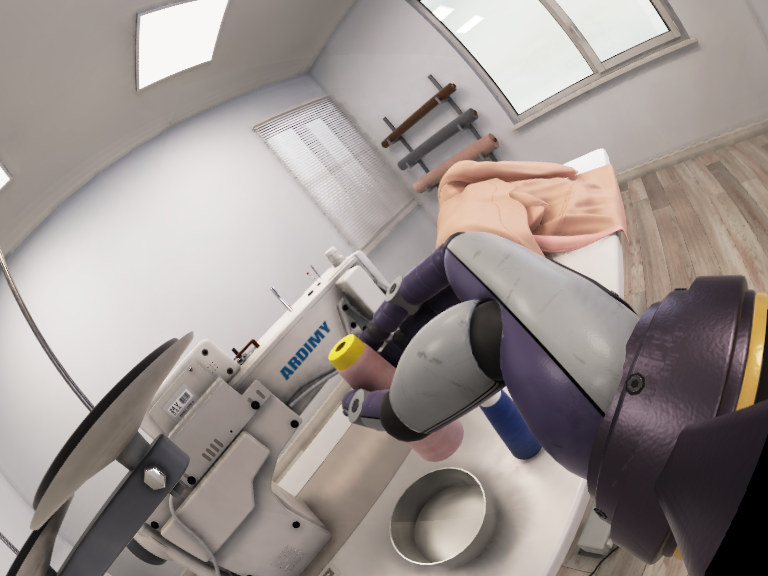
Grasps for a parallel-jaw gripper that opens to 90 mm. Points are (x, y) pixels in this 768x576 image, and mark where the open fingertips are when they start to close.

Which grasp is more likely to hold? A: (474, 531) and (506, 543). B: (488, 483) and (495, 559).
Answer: A

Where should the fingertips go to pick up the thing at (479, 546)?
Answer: [[474, 529], [505, 544]]

